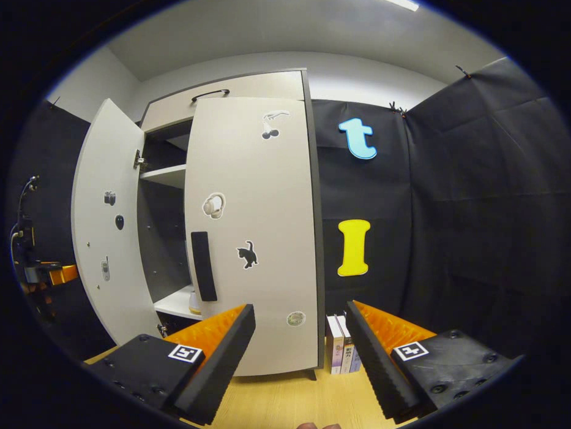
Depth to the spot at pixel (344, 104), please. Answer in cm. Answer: 102.7 cm.
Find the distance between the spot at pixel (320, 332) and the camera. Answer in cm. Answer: 38.5 cm.
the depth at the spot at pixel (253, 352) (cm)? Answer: 37.7 cm.
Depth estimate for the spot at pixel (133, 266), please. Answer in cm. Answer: 39.4 cm.
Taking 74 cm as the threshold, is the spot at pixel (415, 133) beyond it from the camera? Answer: Yep.
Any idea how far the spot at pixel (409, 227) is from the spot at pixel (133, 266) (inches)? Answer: 49.5 in.
